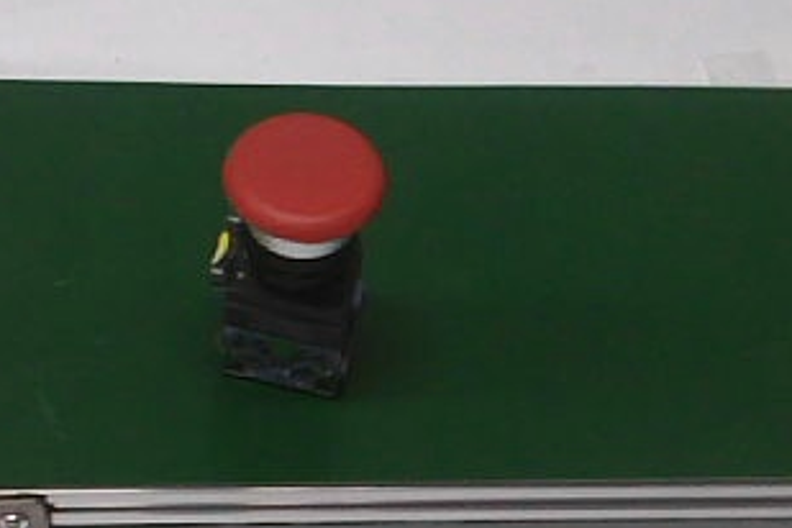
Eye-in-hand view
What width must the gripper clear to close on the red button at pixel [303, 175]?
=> 0.038 m
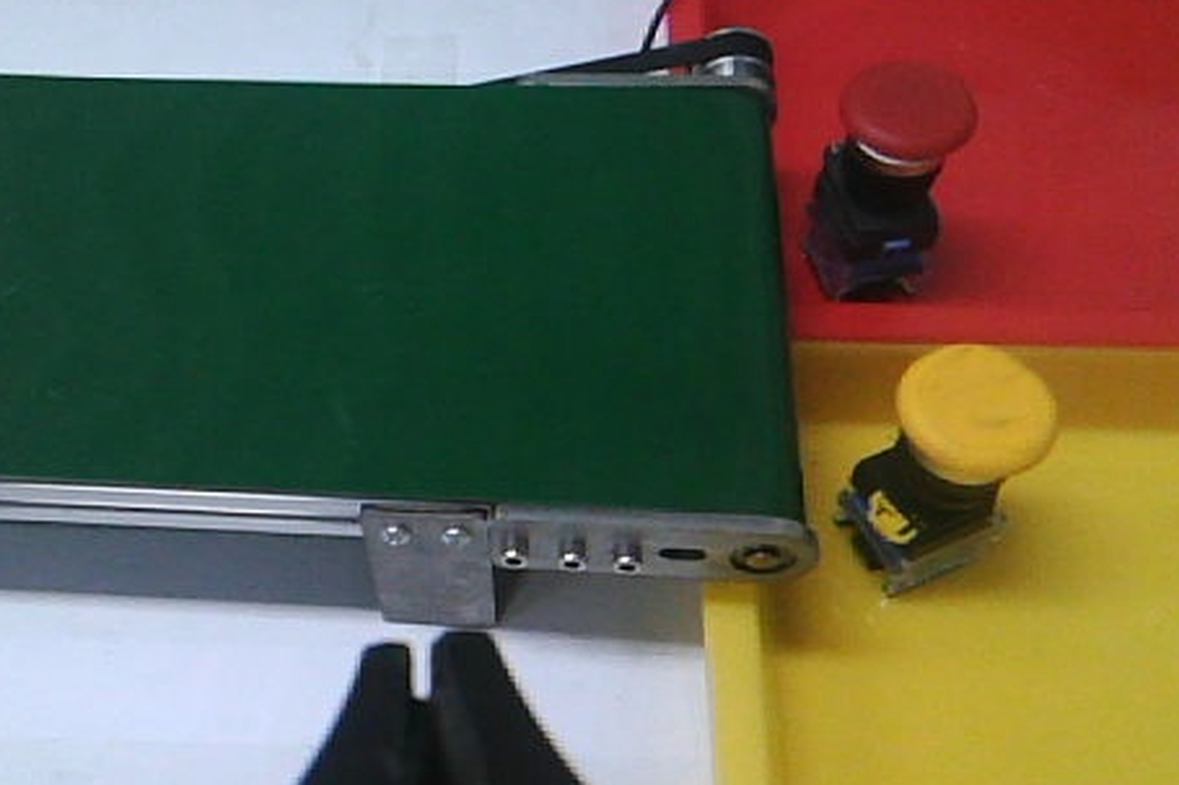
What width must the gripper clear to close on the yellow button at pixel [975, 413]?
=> 0.037 m
